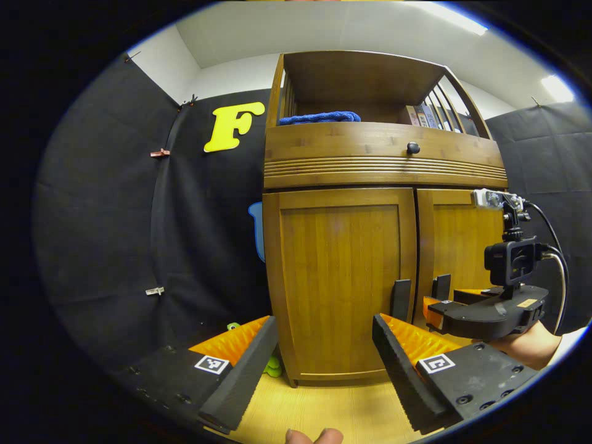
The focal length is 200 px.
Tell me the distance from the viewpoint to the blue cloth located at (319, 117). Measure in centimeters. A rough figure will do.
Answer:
approx. 39 centimeters
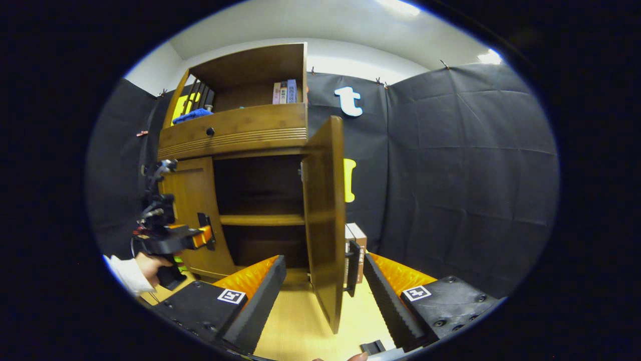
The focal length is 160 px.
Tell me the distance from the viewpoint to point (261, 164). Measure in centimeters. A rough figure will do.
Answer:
approx. 73 centimeters
